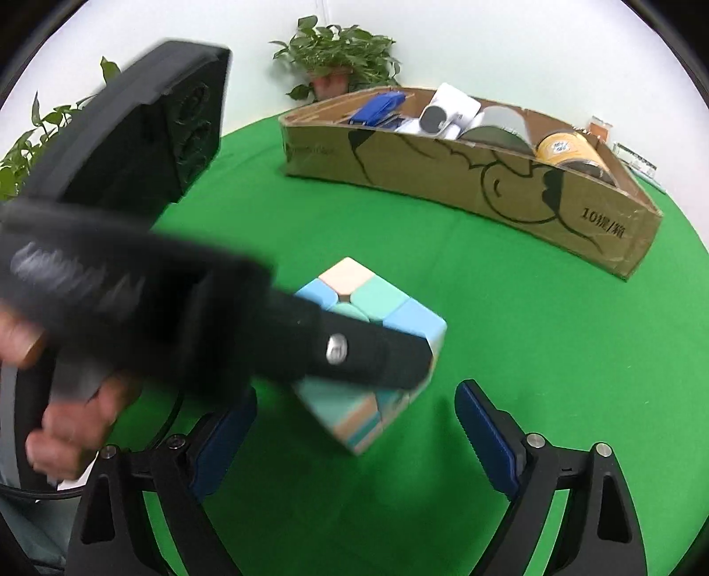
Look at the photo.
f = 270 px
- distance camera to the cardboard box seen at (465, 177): 19 centimetres
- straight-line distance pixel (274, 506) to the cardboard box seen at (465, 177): 25 centimetres
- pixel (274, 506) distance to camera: 10 centimetres
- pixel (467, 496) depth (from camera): 9 centimetres
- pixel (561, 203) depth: 15 centimetres
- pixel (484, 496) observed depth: 9 centimetres
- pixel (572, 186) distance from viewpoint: 13 centimetres
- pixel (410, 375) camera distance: 8 centimetres
